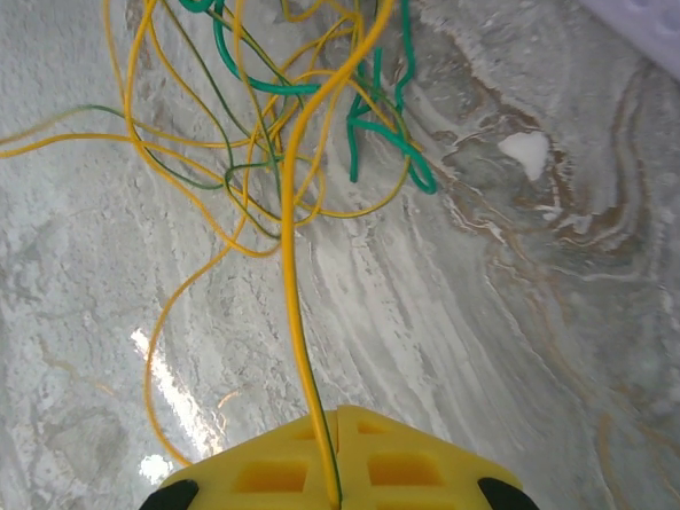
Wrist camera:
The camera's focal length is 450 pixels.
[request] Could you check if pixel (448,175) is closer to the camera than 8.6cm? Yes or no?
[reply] No.
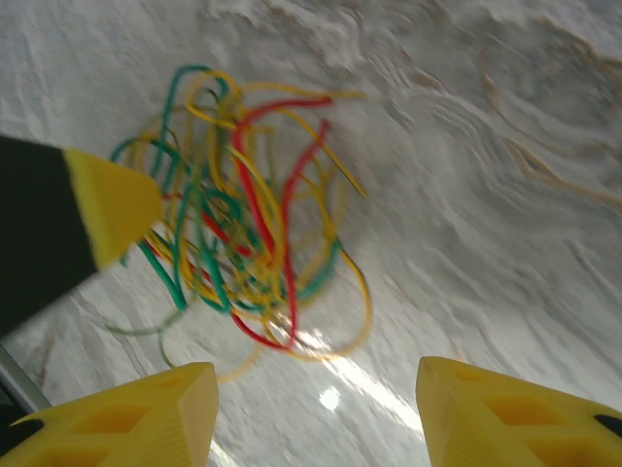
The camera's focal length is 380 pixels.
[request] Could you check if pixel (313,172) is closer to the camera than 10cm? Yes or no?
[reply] No.
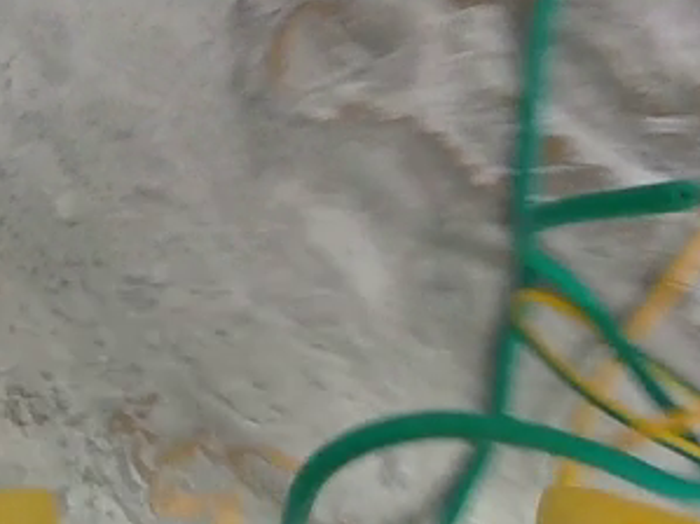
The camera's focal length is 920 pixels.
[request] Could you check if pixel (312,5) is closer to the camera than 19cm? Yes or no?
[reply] Yes.
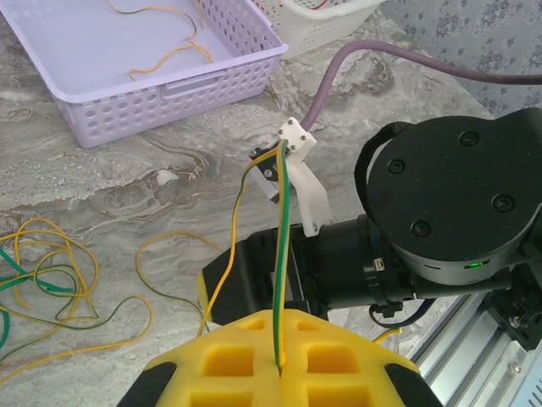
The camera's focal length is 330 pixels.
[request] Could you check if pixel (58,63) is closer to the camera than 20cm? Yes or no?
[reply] No.
